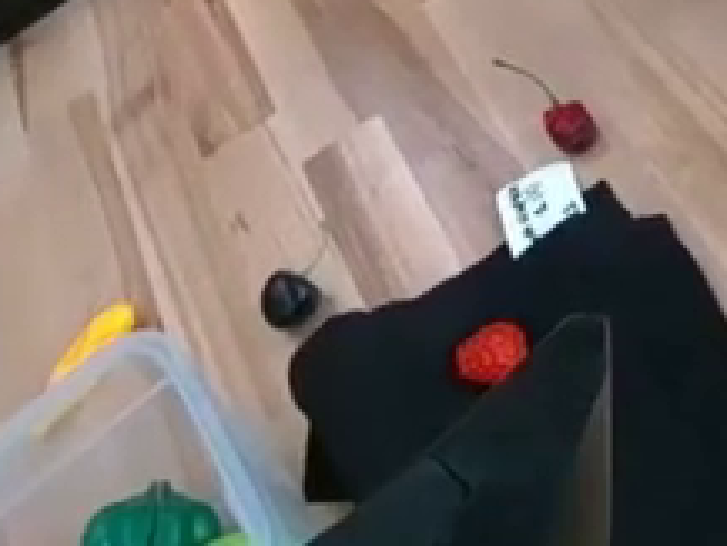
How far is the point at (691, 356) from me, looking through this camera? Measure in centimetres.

Roughly 38 cm from the viewpoint.

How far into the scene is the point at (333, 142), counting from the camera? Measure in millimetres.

Maybe 531 mm.

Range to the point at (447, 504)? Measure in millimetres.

69 mm.

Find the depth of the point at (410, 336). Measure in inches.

Roughly 17 in.

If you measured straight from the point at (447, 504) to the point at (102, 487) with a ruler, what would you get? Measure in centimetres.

That's roughly 45 cm.

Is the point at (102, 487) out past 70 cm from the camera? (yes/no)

no

